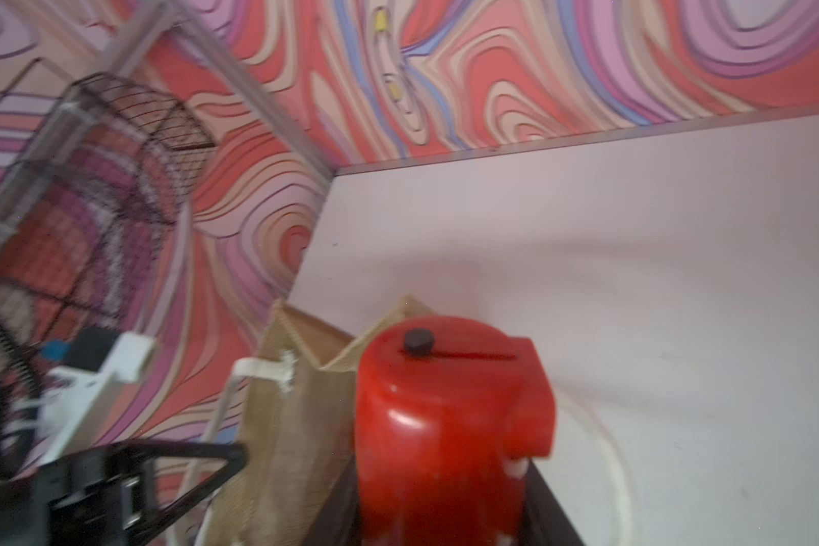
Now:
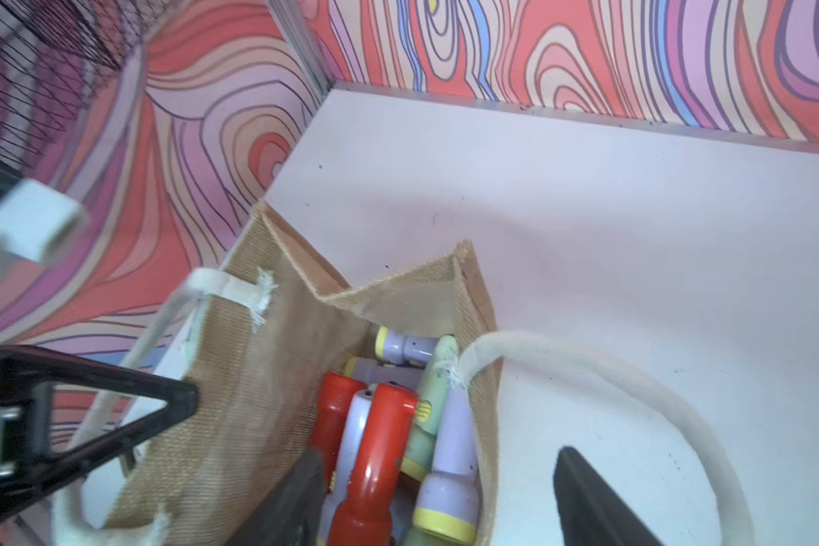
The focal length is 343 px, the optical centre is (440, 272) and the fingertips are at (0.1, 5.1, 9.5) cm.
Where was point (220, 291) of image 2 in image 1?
[255, 373]
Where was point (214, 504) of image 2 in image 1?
[275, 535]
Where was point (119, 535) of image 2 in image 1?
out of view
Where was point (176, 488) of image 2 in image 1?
[243, 524]
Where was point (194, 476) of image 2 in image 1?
[255, 514]
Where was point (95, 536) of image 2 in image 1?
out of view
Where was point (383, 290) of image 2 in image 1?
[360, 345]
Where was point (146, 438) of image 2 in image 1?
[216, 487]
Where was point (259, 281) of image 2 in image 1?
[283, 359]
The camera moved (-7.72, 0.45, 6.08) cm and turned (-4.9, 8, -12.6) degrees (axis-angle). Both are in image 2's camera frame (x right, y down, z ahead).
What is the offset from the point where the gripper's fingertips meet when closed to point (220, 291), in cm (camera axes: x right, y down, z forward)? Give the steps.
In image 1: (255, 373)
Lens distortion: small
Corrected for the turn = (255, 373) rotated by (4.9, -8, 12.6) degrees = (175, 299)
Disparity in x = 175 - 220 = -45 px
Pixels from centre = 175 - 440 = -265 px
Depth = (focal length · move right - pixels from centre · move ahead) / disparity = (343 · (-7.72) - (-265) · 6.08) / (-45) = (-2647.96 - (-1611.2)) / (-45) = -1036.76 / (-45) = 23.0 cm
Right of the camera = (x - centre x) · depth / focal length = (220 - 440) · 23.0 / 343 = -14.8 cm
Down from the camera = (y - centre y) · depth / focal length = (291 - 272) · 23.0 / 343 = 1.3 cm
Offset = (right, down, depth) - fingertips = (-14.8, 1.3, 23.0) - (0.1, 5.1, 9.5) = (-14.9, -3.8, 13.5) cm
Would the fingertips close on that exact spot? no
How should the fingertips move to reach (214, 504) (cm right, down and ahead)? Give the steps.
In image 1: (275, 535)
Lens distortion: small
Corrected for the turn = (275, 535) rotated by (4.9, -8, 12.6) degrees = (169, 465)
Disparity in x = 169 - 214 = -45 px
Pixels from centre = 169 - 440 = -271 px
Depth = (focal length · move right - pixels from centre · move ahead) / disparity = (343 · (-7.72) - (-271) · 6.08) / (-45) = (-2647.96 - (-1647.68)) / (-45) = -1000.28 / (-45) = 22.2 cm
Right of the camera ≈ -14.6 cm
Down from the camera ≈ 14.1 cm
Offset = (right, down, depth) - fingertips = (-14.6, 14.1, 22.2) - (0.1, 5.1, 9.5) = (-14.7, 9.0, 12.7) cm
Would the fingertips close on that exact spot? no
